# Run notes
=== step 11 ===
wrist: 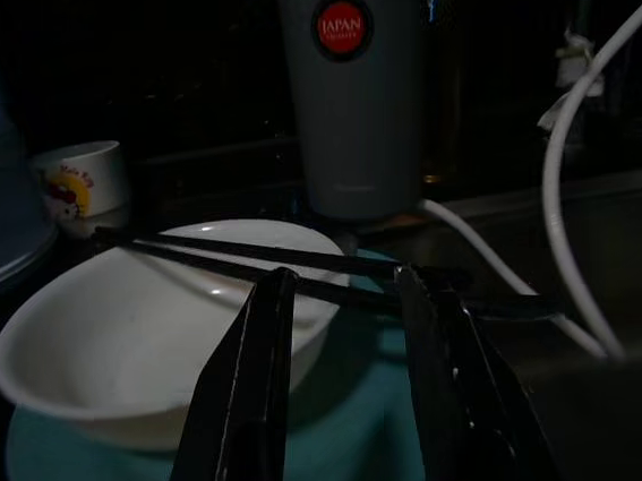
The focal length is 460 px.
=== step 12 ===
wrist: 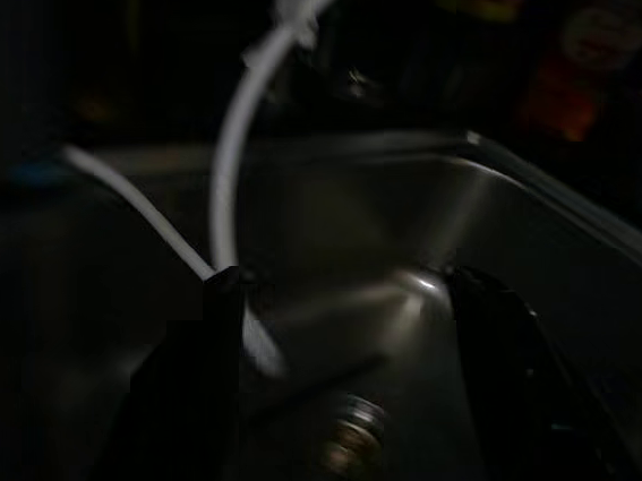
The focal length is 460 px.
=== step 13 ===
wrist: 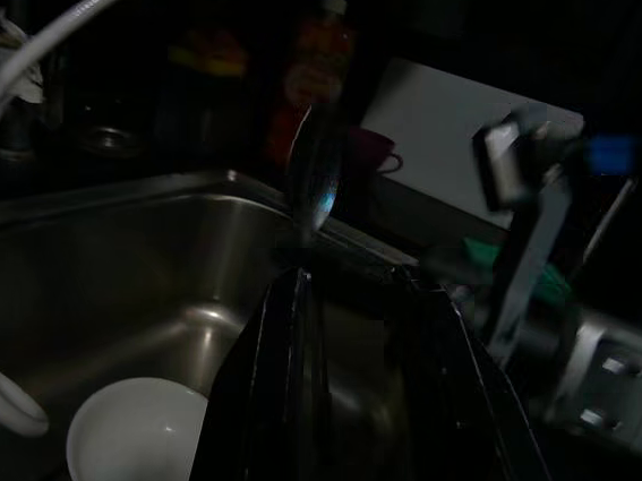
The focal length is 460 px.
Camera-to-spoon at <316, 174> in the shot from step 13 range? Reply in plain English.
Somewhere near 0.195 meters.
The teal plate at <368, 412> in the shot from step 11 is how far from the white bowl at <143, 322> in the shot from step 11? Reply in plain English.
Looks like 0.143 meters.
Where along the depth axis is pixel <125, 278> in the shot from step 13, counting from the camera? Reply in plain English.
About 0.503 meters from the camera.
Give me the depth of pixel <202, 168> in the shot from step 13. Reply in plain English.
It's roughly 0.592 meters from the lens.
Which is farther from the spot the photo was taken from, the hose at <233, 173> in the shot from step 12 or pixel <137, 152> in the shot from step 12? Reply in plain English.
Pixel <137, 152> in the shot from step 12.
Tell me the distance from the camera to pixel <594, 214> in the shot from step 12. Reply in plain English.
I'd say 0.468 meters.
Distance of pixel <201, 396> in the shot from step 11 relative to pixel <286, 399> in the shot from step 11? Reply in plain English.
I get 0.013 meters.
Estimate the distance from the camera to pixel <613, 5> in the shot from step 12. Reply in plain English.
The camera is 0.482 meters from pixel <613, 5> in the shot from step 12.
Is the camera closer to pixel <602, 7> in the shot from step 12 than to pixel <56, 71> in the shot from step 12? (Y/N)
N.
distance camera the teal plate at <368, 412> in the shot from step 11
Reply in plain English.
Maybe 0.195 meters.
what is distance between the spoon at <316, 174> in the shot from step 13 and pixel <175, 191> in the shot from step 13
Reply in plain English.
About 0.382 meters apart.
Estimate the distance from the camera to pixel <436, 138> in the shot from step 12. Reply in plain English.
It's 0.519 meters away.
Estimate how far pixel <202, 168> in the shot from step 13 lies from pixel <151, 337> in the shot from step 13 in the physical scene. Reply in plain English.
roughly 0.219 meters
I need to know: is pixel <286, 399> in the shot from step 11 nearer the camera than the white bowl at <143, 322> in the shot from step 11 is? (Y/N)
Y.
